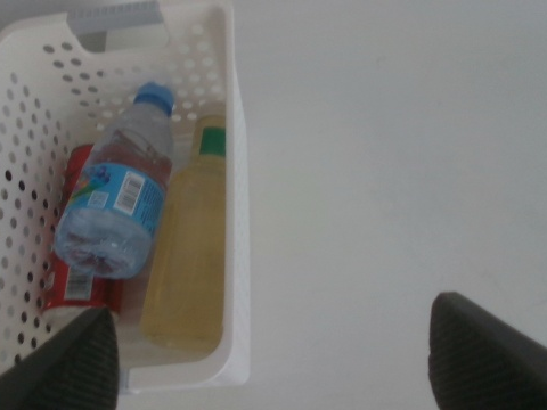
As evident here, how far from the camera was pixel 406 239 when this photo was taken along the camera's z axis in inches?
16.70

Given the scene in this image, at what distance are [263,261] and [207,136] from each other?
114 millimetres

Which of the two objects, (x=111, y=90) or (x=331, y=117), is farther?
(x=331, y=117)

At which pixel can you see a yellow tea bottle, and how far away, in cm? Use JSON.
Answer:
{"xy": [186, 268], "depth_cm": 38.1}

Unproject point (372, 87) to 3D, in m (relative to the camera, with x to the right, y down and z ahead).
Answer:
(0.094, -0.112, 0.495)

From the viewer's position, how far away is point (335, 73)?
20.04 inches

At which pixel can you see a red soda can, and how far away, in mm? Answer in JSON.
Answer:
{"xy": [72, 294], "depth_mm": 383}

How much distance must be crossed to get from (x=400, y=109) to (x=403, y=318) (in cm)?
19.4

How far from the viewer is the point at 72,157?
43.6 centimetres

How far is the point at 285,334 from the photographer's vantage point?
0.403 metres

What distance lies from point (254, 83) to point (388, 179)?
16.8cm

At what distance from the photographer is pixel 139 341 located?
16.05 inches

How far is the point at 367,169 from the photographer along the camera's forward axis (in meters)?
0.458

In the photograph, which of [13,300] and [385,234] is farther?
[385,234]

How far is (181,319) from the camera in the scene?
37.0 centimetres

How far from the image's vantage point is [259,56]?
0.533 metres

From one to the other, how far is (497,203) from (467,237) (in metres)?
0.039

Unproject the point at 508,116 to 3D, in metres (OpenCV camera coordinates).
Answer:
(0.206, -0.077, 0.460)

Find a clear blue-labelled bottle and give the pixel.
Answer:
(119, 199)

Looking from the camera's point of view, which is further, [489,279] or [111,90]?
[111,90]
